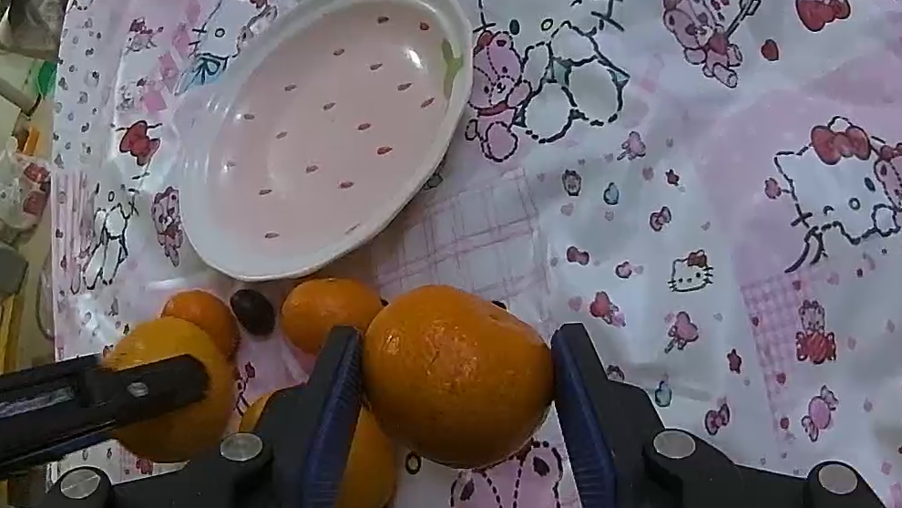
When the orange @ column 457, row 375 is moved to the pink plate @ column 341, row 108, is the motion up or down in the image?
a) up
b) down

a)

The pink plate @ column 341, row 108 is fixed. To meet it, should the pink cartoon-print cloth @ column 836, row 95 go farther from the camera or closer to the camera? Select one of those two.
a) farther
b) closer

a)

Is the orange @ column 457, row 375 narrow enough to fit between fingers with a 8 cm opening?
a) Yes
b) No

a)

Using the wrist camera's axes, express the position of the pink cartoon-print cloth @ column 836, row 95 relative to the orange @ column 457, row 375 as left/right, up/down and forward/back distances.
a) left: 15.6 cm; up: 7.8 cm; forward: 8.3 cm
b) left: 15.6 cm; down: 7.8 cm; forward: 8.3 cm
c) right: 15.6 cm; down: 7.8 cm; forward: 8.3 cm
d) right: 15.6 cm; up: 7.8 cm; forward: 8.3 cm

d)

